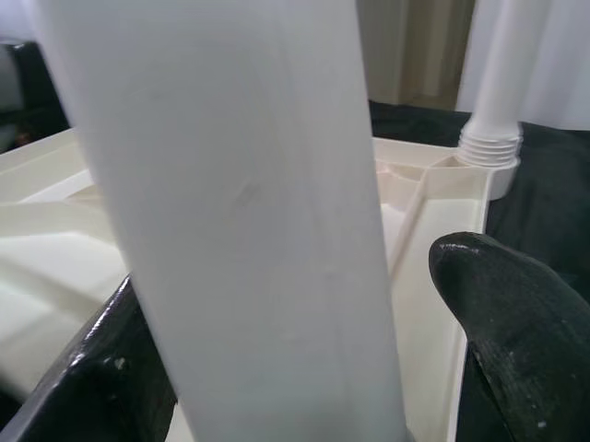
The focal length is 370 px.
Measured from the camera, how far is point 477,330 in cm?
7.8

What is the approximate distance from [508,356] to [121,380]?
6.8 cm

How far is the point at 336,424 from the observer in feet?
0.204

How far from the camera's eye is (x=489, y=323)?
0.238 ft

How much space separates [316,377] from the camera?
5.9 centimetres

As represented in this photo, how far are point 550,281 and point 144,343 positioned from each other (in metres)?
0.073

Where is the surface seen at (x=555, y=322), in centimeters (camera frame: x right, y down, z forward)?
(4.1, 1.7, 5.9)

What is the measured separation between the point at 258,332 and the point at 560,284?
55 millimetres

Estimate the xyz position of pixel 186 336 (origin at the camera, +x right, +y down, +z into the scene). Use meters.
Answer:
(-0.018, 0.019, 0.059)

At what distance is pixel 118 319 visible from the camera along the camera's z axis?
0.063 metres

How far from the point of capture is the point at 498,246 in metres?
0.079

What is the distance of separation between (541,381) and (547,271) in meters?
0.021

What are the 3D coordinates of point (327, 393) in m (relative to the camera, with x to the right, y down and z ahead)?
(0.005, 0.028, 0.060)

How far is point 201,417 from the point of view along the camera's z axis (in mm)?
59

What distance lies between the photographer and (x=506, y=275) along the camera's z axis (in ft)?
0.233

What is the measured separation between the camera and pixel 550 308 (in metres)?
0.061

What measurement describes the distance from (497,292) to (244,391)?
0.051 m
